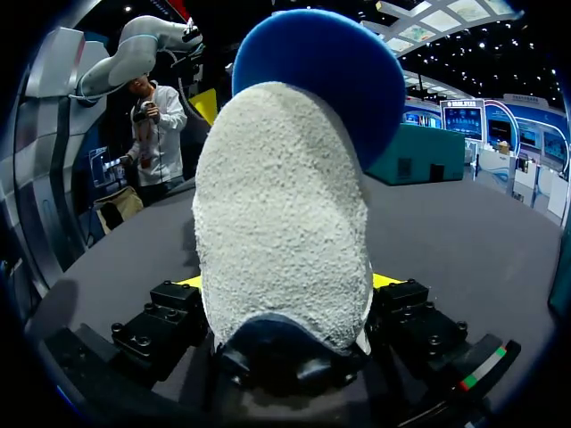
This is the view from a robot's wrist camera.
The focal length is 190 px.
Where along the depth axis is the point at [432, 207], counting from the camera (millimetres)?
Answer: Close to 253 mm.
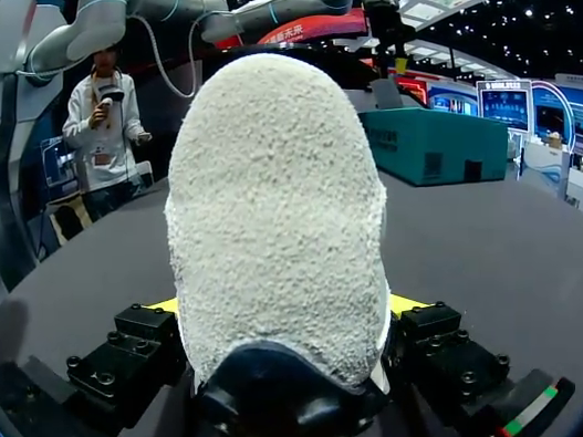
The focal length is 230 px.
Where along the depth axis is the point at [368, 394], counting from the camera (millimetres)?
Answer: Close to 55 mm.
